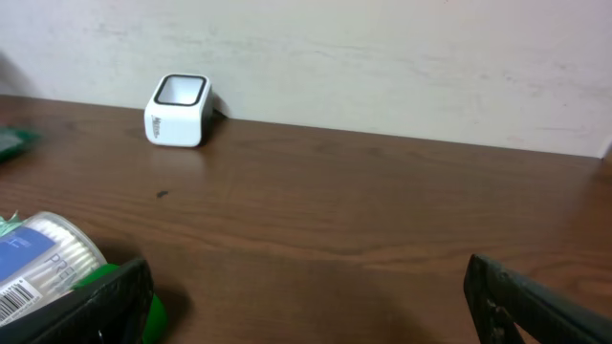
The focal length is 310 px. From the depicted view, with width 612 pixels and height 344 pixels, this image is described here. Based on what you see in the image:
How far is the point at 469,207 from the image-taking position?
0.425 m

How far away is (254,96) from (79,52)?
0.339m

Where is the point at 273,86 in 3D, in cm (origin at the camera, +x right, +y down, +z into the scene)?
(-5.7, -15.9, 58.5)

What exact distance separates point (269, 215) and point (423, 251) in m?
0.181

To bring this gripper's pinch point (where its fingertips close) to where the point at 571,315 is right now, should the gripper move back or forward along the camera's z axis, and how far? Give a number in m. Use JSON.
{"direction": "back", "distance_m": 0.034}

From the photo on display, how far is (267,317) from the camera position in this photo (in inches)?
10.28

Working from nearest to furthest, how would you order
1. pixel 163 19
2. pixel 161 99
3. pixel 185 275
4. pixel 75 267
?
pixel 75 267 < pixel 185 275 < pixel 161 99 < pixel 163 19

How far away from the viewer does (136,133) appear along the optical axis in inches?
20.96

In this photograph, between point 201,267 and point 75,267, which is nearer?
point 75,267

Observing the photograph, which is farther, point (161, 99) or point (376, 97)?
point (376, 97)

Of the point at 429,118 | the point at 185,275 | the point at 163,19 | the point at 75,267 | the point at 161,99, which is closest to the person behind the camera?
the point at 75,267

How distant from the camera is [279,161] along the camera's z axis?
489mm

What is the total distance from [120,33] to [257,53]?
0.253 m

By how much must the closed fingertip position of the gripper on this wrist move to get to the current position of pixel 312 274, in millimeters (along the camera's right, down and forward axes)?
(9, 68, 210)

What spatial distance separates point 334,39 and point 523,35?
31.1 centimetres

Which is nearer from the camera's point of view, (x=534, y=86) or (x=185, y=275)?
(x=185, y=275)

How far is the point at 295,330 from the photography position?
254 mm

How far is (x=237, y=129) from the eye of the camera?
582mm

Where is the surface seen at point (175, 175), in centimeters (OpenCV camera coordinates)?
(-17.8, 0.7, 43.3)

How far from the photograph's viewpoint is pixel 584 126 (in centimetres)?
57.6

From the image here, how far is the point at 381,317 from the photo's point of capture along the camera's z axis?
10.61 inches

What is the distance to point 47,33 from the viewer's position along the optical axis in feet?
1.865

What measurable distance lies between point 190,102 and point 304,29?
0.229 meters

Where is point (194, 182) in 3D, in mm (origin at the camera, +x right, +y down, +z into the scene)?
(-148, 16, 423)

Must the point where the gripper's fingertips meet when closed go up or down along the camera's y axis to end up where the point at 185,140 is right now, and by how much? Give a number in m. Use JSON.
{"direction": "up", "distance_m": 0.082}

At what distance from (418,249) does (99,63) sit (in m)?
0.643

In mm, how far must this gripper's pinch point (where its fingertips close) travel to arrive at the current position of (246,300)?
202
